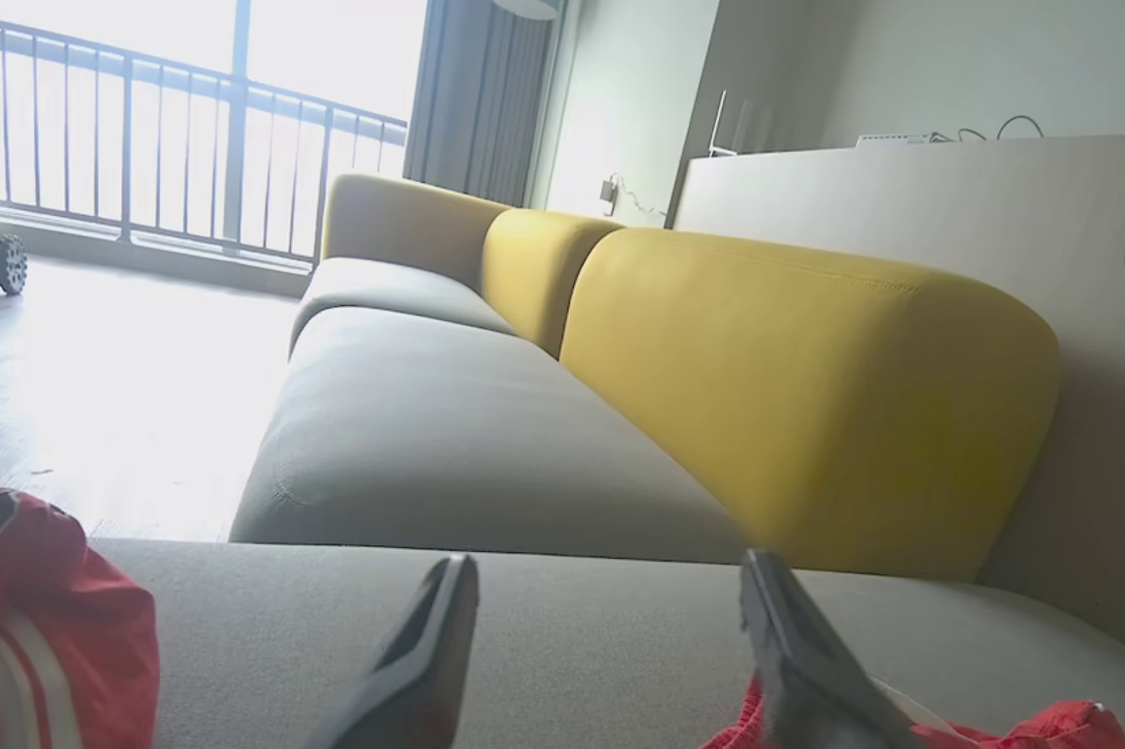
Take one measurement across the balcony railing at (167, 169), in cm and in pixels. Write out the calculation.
Real size ≈ 75.5 cm
Edges: (152, 233), (193, 66)
Size in pixels = √((193 − 152)² + (233 − 66)²) = 172 px
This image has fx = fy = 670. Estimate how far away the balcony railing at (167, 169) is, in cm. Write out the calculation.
Distance from the camera = focal length × real size ÷ size in pixels = 670 × 75.5 ÷ 172 = 294.1 cm
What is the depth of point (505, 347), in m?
1.384
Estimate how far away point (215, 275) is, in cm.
304.0
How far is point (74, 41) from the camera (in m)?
2.683
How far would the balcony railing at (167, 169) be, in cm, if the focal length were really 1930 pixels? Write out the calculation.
Distance from the camera = focal length × real size ÷ size in pixels = 1930 × 75.5 ÷ 172 = 847.2 cm
